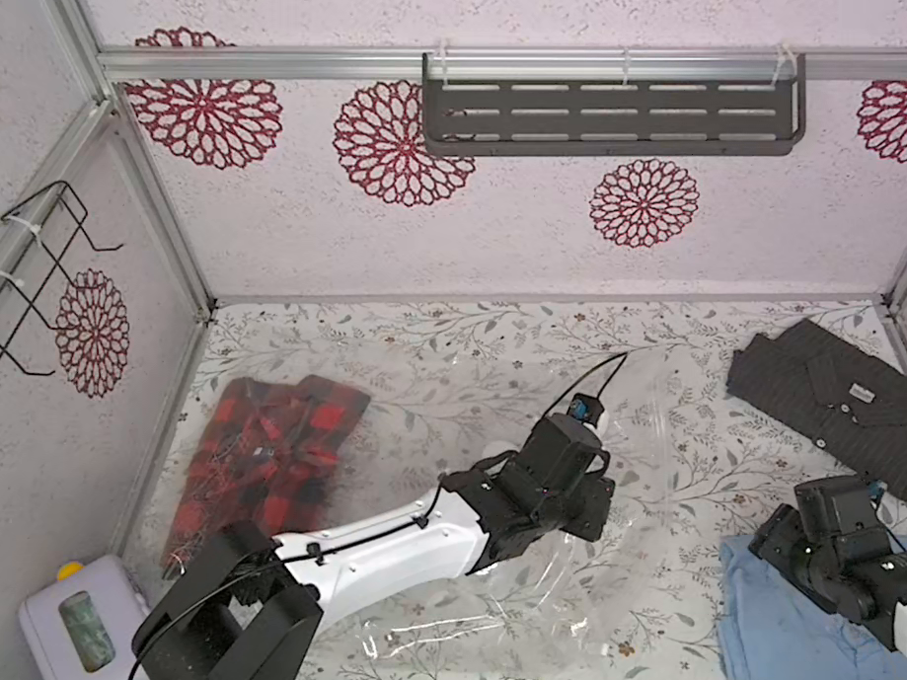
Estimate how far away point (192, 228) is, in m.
1.159
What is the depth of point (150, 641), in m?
0.479
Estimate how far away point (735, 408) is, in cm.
109.7
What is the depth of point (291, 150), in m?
1.063
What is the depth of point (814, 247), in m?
1.209
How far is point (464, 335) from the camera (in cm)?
119.9
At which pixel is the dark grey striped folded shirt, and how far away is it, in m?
(829, 390), 1.093 m
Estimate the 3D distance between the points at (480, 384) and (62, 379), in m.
0.553
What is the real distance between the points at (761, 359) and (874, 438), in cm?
19.9
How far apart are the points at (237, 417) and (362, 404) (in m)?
0.177
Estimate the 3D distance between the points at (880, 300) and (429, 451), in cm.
81.9
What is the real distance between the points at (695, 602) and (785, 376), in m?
0.397
